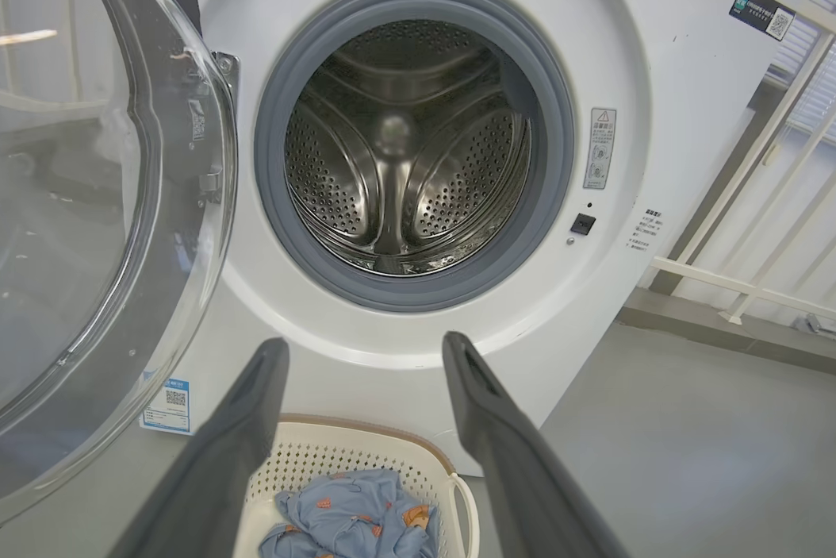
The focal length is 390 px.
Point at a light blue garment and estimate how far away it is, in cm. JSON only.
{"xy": [361, 518], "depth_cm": 45.2}
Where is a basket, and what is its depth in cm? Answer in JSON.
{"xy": [322, 445], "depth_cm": 51.4}
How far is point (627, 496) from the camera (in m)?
0.683
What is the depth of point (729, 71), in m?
0.340
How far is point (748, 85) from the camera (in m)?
0.344
